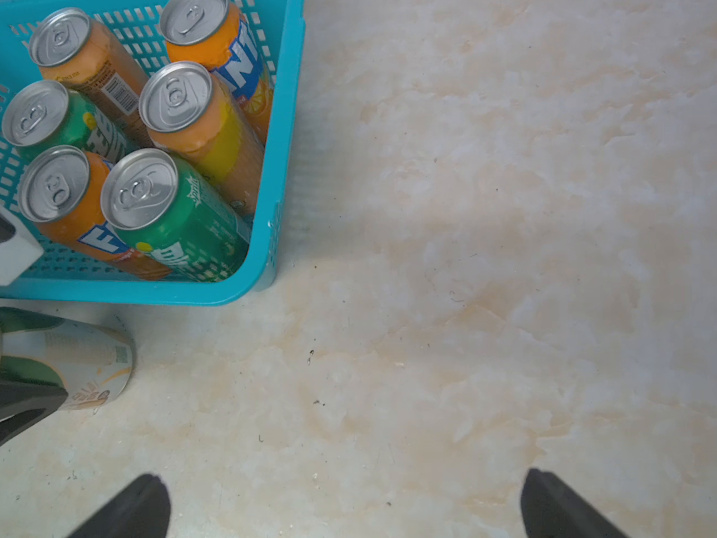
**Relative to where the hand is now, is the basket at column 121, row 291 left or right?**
Left.

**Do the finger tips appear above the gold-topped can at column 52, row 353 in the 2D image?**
No.

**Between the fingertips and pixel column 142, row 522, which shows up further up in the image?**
The fingertips.

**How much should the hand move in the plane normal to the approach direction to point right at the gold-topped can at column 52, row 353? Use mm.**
Left by 203 millimeters and down by 76 millimeters.

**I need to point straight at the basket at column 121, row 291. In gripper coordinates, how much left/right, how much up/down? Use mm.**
Left by 142 millimeters and down by 30 millimeters.

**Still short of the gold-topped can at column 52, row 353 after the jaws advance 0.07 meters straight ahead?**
Yes.

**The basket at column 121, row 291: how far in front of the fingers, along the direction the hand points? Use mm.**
About 137 millimeters.

